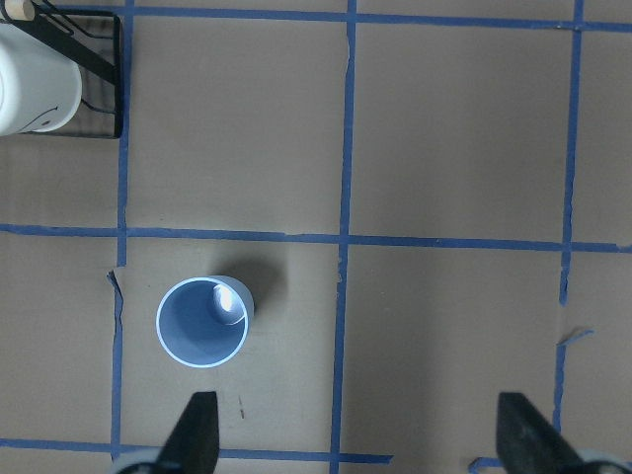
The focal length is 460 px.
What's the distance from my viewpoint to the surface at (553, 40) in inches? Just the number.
19.3
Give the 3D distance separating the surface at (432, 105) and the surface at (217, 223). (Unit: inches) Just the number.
10.4
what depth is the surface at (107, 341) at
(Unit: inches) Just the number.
19.7
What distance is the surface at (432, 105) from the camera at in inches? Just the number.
19.4
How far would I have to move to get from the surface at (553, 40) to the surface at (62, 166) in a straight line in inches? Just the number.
21.5
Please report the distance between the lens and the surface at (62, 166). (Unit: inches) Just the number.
19.5
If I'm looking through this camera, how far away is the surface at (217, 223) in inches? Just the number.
19.5
